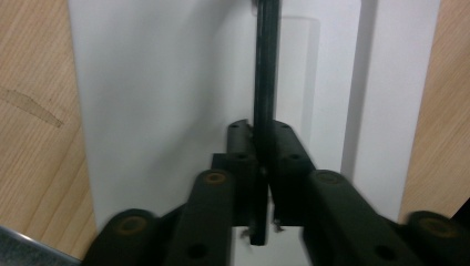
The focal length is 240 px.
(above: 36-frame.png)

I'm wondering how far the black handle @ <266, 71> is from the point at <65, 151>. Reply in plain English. About 13.6cm.
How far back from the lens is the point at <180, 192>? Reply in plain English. The depth is 12.8cm.
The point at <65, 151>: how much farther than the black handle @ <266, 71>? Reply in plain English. 6.4cm more distance.
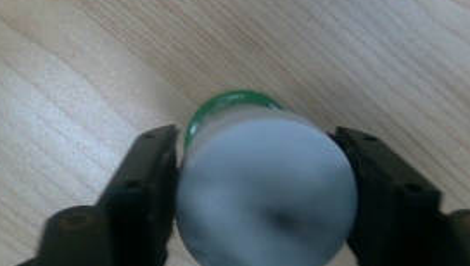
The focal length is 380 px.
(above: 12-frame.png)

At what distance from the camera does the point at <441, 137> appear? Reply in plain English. About 14.0cm.
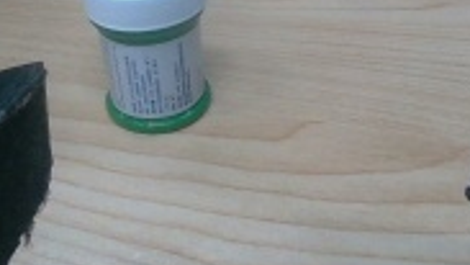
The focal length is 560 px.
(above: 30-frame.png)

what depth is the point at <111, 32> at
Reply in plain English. 16.9cm or so.
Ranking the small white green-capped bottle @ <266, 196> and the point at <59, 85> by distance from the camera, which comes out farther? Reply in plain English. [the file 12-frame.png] The more distant is the point at <59, 85>.
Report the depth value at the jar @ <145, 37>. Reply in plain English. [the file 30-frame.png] Around 17.0cm.
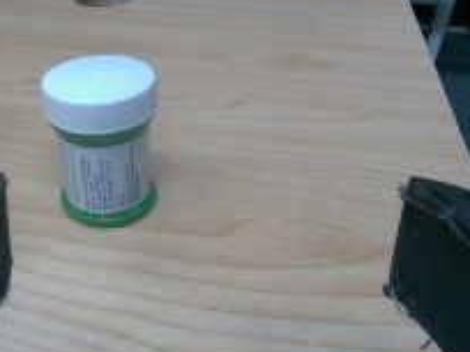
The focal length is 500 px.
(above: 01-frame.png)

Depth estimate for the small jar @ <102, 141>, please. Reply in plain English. Approximately 16.5cm.
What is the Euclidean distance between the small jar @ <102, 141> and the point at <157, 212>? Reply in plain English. That's roughly 4.3cm.
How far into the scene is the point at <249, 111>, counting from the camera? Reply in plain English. 26.5cm from the camera.
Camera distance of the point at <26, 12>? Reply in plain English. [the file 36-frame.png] 12.9cm or so.
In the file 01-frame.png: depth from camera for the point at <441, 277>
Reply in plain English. It's 9.0cm away.
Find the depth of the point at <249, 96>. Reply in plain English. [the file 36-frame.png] Close to 11.0cm.
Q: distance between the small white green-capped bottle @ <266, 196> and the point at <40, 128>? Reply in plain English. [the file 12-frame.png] The distance is about 8.5cm.
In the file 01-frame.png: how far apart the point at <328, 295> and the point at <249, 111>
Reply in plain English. Approximately 12.3cm.
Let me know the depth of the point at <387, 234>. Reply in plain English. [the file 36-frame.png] Estimated at 5.3cm.
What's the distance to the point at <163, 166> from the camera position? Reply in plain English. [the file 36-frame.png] Approximately 12.9cm.
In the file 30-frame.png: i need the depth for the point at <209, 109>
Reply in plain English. That's 20.4cm.
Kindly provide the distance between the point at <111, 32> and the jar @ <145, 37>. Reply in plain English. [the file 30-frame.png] Just about 1.1cm.
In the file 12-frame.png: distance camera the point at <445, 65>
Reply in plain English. Depth: 13.3cm.
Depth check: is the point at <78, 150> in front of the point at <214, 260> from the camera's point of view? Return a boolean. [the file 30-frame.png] False
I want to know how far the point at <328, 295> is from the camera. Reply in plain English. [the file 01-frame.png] Maybe 16.9cm.
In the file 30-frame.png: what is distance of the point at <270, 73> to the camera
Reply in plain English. The camera is 22.0cm from the point at <270, 73>.
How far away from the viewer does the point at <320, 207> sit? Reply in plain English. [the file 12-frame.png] 8.3cm or so.
